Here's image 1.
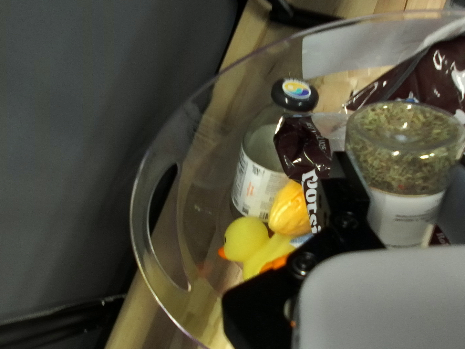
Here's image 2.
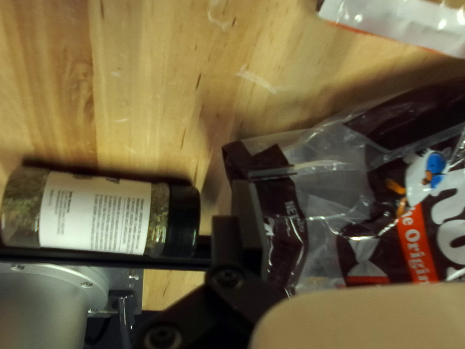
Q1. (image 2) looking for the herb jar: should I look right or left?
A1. left

